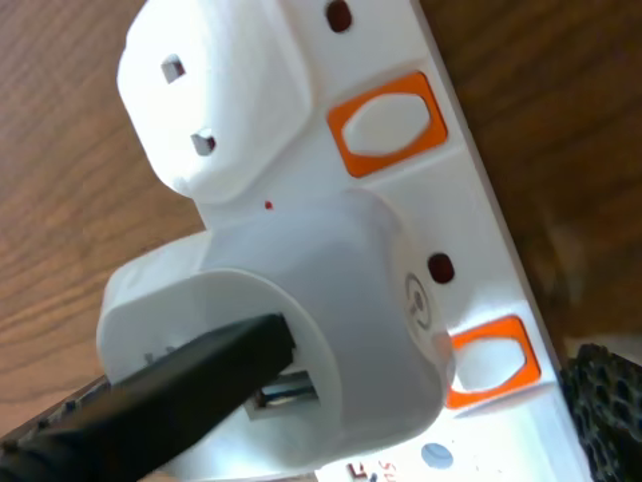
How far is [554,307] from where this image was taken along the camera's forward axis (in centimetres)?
10.5

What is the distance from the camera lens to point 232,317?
0.069 metres

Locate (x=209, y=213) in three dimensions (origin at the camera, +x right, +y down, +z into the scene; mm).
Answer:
(-27, -7, 108)

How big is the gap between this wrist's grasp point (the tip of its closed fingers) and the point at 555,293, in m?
0.059

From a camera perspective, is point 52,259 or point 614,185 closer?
point 614,185

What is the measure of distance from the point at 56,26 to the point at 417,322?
0.161 metres

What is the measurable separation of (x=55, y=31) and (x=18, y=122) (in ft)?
0.137

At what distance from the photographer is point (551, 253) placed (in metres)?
0.102

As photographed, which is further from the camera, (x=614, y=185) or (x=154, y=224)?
(x=154, y=224)

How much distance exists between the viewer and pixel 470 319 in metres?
0.091

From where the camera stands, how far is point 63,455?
41 mm

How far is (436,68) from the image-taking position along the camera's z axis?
0.284 ft

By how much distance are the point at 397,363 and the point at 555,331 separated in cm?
6.3

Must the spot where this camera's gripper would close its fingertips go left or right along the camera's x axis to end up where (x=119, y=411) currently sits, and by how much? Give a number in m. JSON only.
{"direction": "left", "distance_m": 0.023}

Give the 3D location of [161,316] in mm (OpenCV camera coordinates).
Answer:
(-28, 13, 77)

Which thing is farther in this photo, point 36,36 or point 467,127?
point 36,36

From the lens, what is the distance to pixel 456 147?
87 mm

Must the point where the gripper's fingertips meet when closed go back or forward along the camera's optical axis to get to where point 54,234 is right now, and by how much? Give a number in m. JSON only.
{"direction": "forward", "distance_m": 0.084}

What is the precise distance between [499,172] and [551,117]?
0.016 meters

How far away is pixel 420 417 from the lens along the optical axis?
0.067 m

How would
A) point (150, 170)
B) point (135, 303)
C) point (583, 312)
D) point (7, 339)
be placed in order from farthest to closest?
point (7, 339)
point (150, 170)
point (583, 312)
point (135, 303)

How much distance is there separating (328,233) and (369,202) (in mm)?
11

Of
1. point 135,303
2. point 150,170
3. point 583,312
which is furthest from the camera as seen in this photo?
point 150,170

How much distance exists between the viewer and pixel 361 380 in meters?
0.064

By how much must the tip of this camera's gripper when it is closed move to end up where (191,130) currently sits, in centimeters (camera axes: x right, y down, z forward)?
(-3.3, -6.0, 0.6)

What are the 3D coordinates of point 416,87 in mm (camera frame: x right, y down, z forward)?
(19, -31, 86)

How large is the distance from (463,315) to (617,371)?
0.095ft
